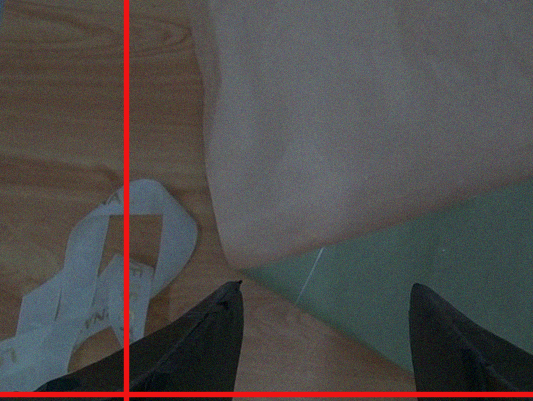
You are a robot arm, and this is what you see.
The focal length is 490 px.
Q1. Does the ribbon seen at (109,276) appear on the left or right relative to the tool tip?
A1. left

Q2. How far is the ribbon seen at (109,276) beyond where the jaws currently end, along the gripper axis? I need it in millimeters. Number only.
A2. 97

